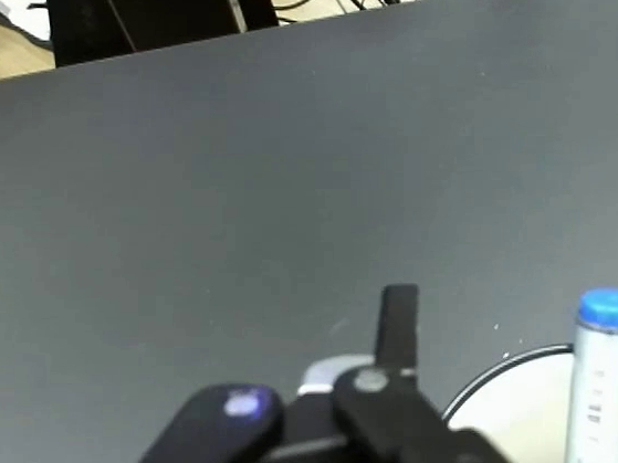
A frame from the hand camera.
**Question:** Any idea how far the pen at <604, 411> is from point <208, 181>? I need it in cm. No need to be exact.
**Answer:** 25 centimeters.

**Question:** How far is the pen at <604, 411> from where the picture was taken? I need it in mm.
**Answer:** 175 millimeters.

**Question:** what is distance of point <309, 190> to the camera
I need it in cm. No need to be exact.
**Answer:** 38 centimeters.

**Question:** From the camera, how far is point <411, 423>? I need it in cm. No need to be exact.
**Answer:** 11 centimeters.

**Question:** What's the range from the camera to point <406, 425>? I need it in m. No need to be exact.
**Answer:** 0.11 meters.

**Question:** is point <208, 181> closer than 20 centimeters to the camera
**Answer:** No.

